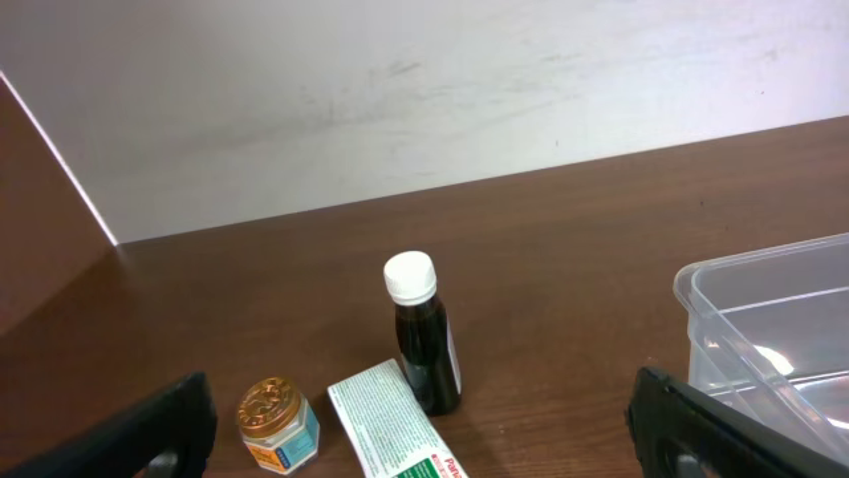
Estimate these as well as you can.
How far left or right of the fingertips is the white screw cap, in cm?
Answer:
left: 0.8cm
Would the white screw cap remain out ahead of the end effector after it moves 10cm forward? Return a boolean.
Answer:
true
